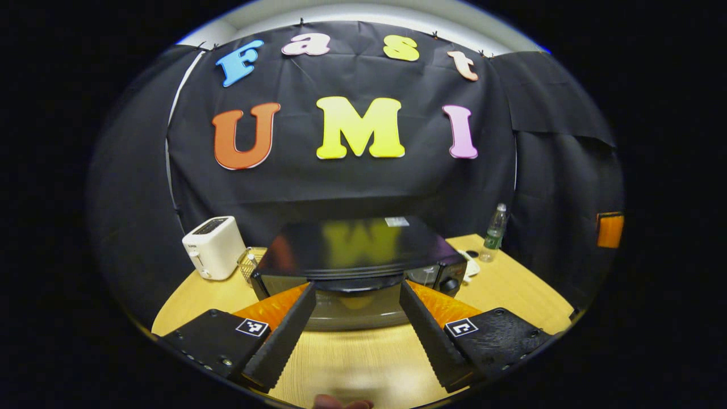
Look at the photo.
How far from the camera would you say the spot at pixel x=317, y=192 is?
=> 0.644 m or so.
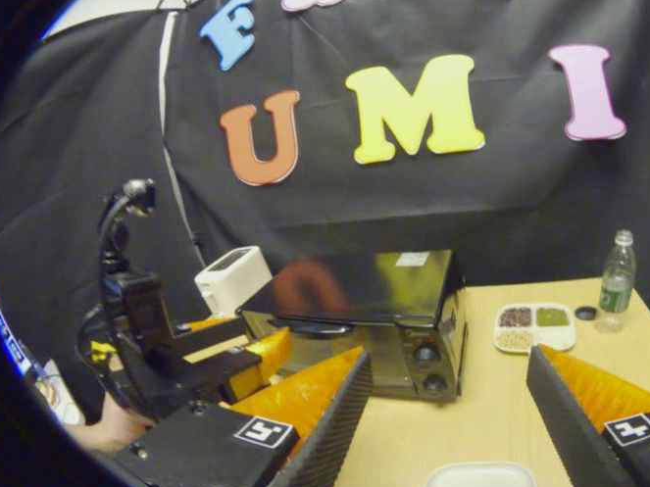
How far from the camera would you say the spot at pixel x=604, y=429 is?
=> 0.047 m or so.
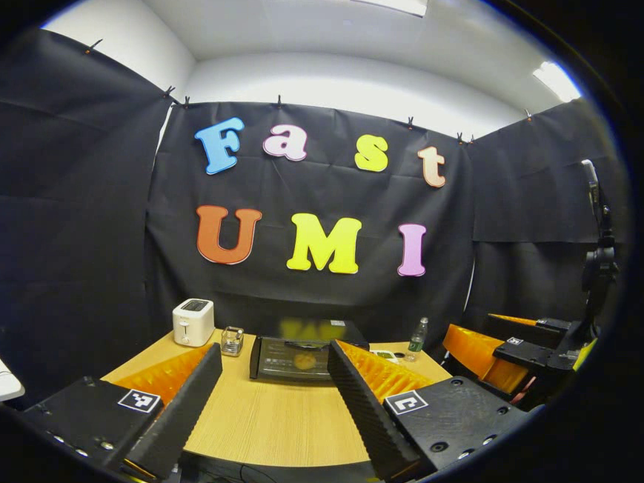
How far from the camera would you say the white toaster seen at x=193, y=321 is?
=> 0.671 m or so.
